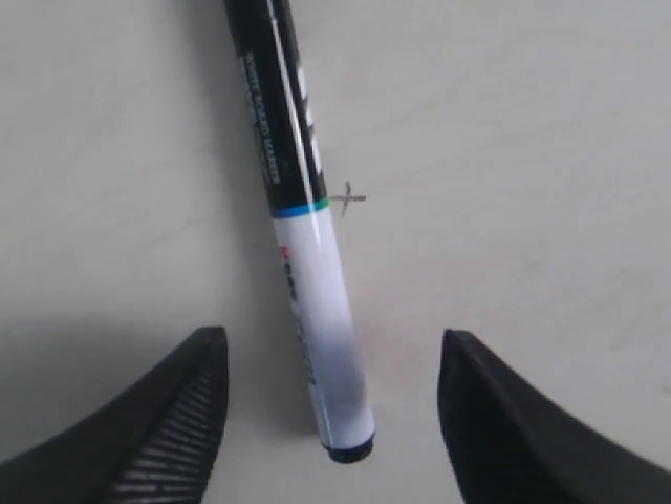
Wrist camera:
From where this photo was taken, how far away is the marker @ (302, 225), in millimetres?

125

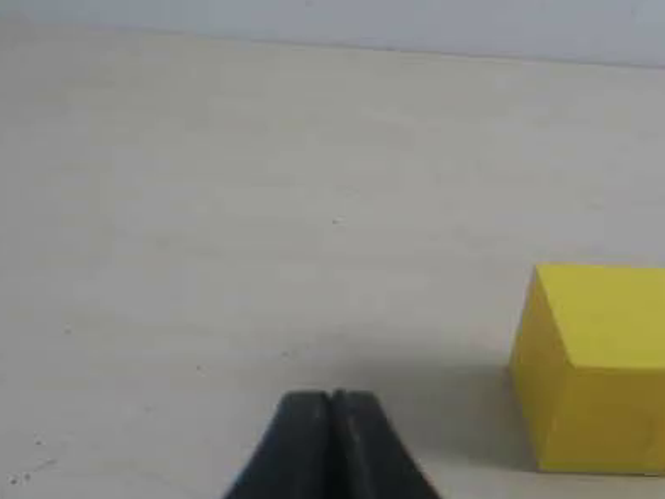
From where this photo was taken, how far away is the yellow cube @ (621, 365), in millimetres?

305

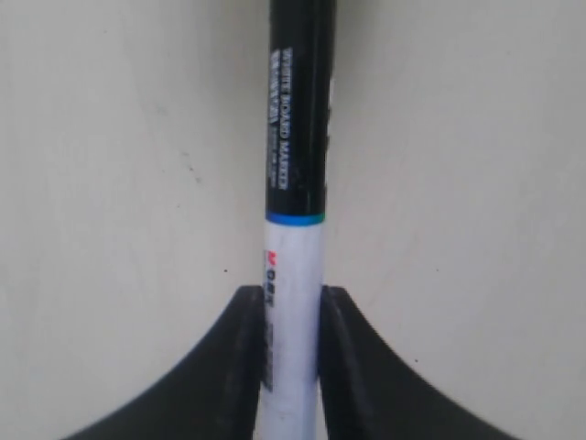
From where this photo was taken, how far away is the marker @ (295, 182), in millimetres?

96

